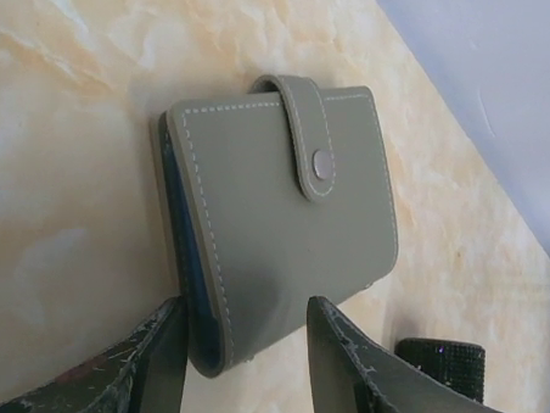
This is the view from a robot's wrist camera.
> What's the z-distance of the card holder at pixel (280,197) from the camera? Answer in a sentence.
Seen from the camera, the card holder at pixel (280,197) lies at a depth of 167 mm.
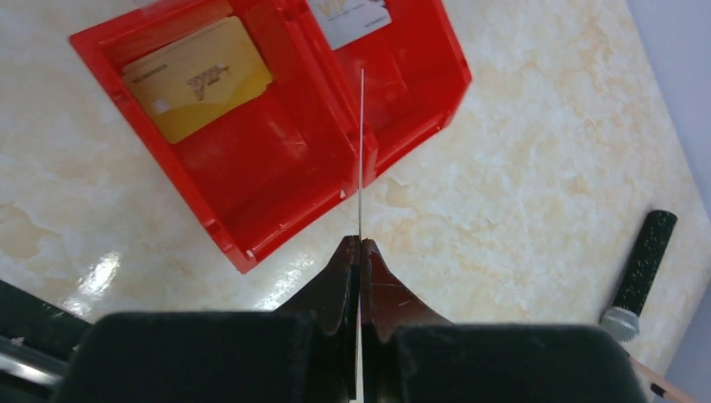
> What's the z-distance of the spot at (642,185) from the camera? Answer in a sentence.
Seen from the camera, the spot at (642,185) lies at a depth of 618 mm.
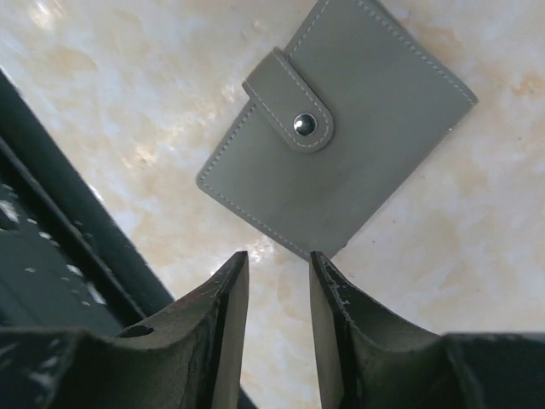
> What's the z-distance of the card holder at pixel (336,162) from the camera? Answer in a sentence.
Seen from the camera, the card holder at pixel (336,162) lies at a depth of 160 mm.
